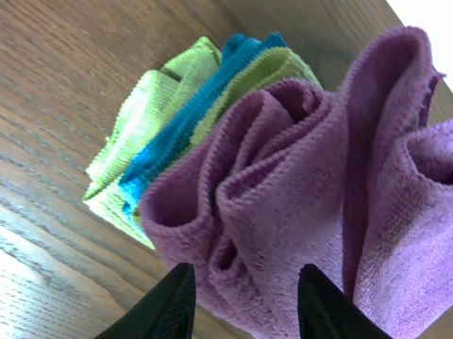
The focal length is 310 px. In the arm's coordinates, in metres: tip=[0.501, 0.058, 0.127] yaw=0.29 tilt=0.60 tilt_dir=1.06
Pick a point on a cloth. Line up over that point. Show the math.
Cloth: pixel (167, 86)
Spot straight below the gripper: (230, 269)
Error right in the image: about -0.002 m
Error up in the image: about 0.077 m
Image right, in the arm's axes = (cos(yaw), sin(yaw)) = (cos(0.29), sin(0.29)) = (0.958, 0.286)
Image up, in the arm's axes = (-sin(yaw), cos(yaw)) = (-0.286, 0.958)
Move = error right * image right + error up * image up = -0.002 * (0.958, 0.286) + 0.077 * (-0.286, 0.958) = (-0.024, 0.073) m
Goal = tip + move = (0.501, 0.058) + (-0.024, 0.073) = (0.477, 0.131) m
Length of the move = sqrt((-0.024)^2 + 0.073^2) = 0.077 m
Lined up before moving (within 0.02 m)? 0.077 >= 0.02, so no
